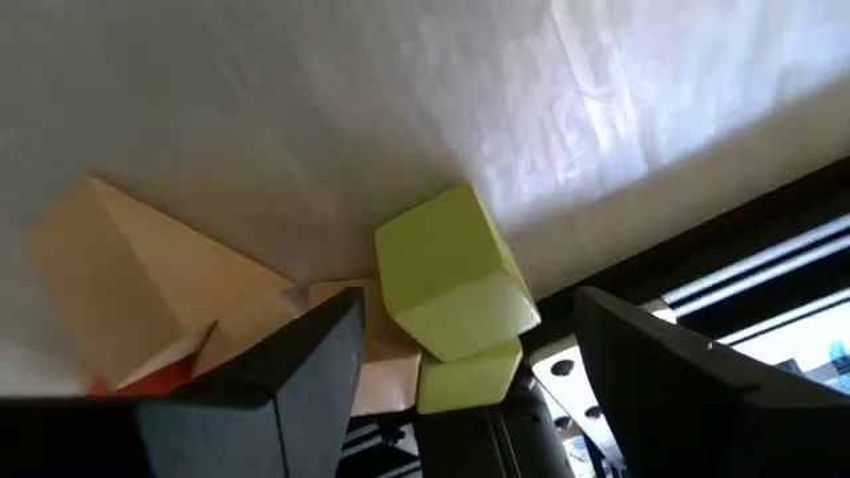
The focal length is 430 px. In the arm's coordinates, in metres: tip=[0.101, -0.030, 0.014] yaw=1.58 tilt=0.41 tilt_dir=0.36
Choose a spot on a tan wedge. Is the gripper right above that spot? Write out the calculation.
Tan wedge: pixel (140, 271)
Where the gripper would land: (463, 311)
Gap right in the picture: about -0.075 m
Gap up in the picture: about 0.015 m
Picture right, in the arm's axes = (cos(yaw), sin(yaw)) = (cos(1.58), sin(1.58)) = (-0.009, 1.000)
Picture up, in the arm's axes = (-sin(yaw), cos(yaw)) = (-1.000, -0.009)
Move = gap right * picture right + gap up * picture up = -0.075 * (-0.009, 1.000) + 0.015 * (-1.000, -0.009) = (-0.014, -0.075) m
Goal = tip + move = (0.101, -0.030) + (-0.014, -0.075) = (0.087, -0.105) m
Length of the move = sqrt((-0.014)^2 + (-0.075)^2) = 0.076 m
Lined up (within 0.02 m)? 0.076 >= 0.02, so no
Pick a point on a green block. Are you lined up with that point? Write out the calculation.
Green block: pixel (452, 282)
Where the gripper would land: (463, 311)
Gap right in the picture: about -0.004 m
Gap up in the picture: about 0.012 m
Picture right, in the arm's axes = (cos(yaw), sin(yaw)) = (cos(1.58), sin(1.58)) = (-0.009, 1.000)
Picture up, in the arm's axes = (-sin(yaw), cos(yaw)) = (-1.000, -0.009)
Move = gap right * picture right + gap up * picture up = -0.004 * (-0.009, 1.000) + 0.012 * (-1.000, -0.009) = (-0.012, -0.004) m
Goal = tip + move = (0.101, -0.030) + (-0.012, -0.004) = (0.089, -0.034) m
Length of the move = sqrt((-0.012)^2 + (-0.004)^2) = 0.013 m
Lined up (within 0.02 m)? 0.013 < 0.02, so yes
